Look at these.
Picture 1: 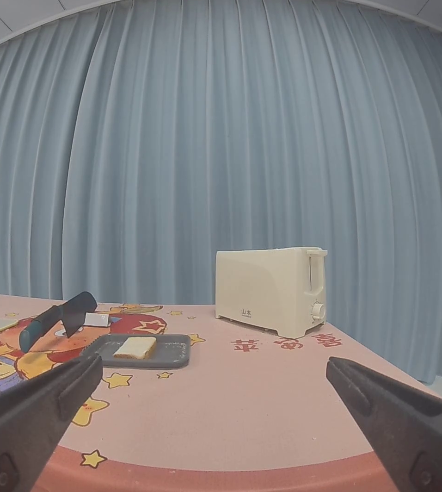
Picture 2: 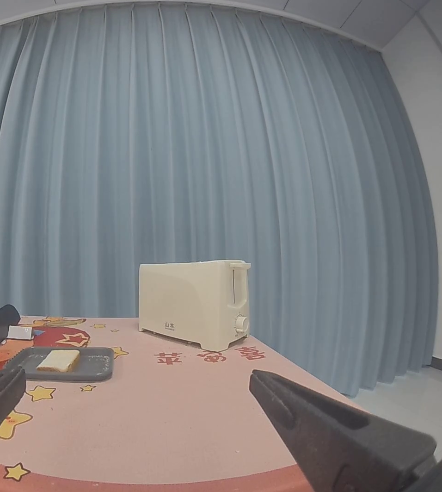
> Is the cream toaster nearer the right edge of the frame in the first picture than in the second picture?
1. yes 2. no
1.
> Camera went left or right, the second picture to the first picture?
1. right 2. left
2.
